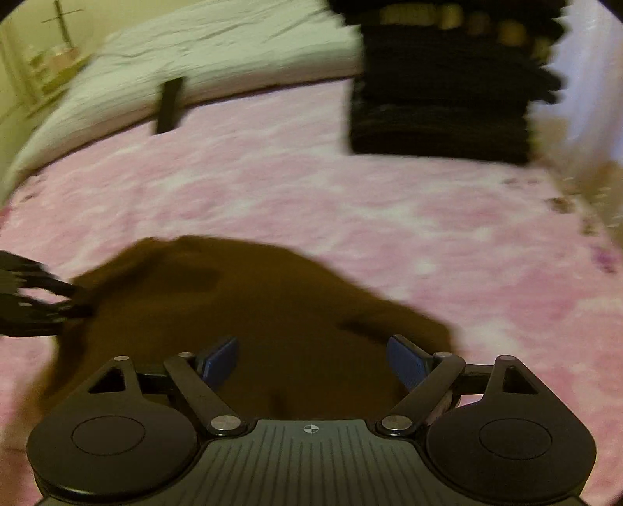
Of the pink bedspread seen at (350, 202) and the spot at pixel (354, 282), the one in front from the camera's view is the spot at pixel (354, 282).
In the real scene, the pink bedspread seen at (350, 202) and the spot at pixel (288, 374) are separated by two hundred thirty-seven millimetres, point to point.
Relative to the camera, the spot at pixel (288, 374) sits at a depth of two hundred nineteen millimetres.
